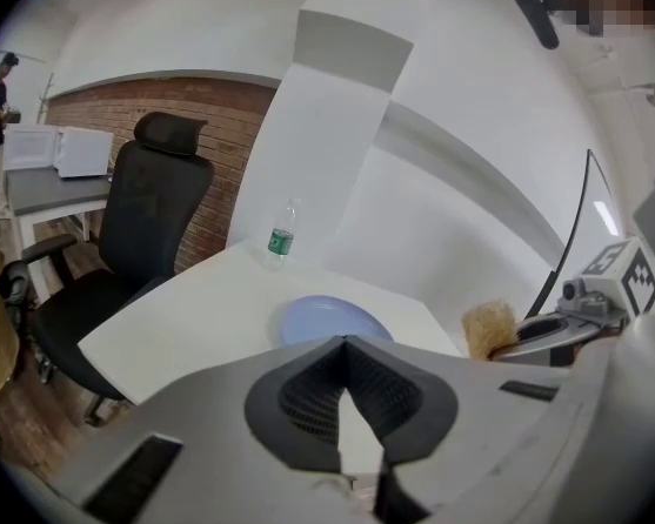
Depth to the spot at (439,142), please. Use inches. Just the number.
24.8
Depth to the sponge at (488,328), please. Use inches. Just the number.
4.3
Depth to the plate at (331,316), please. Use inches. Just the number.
16.9
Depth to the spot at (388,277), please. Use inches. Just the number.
34.6
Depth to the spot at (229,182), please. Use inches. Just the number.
30.9
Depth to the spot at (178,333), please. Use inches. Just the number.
9.0
